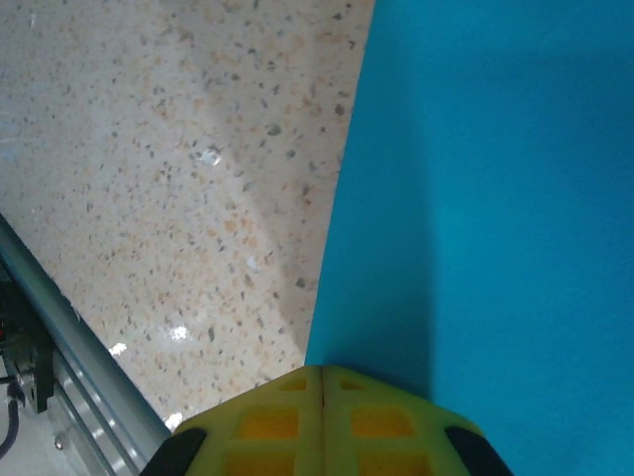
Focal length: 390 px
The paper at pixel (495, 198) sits 0.065 m from the camera.
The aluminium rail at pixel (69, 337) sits 0.236 m from the camera.
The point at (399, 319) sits 0.080 m from the camera.
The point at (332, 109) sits 0.087 m from the camera.
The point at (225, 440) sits 0.061 m from the camera.
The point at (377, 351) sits 0.084 m from the camera.
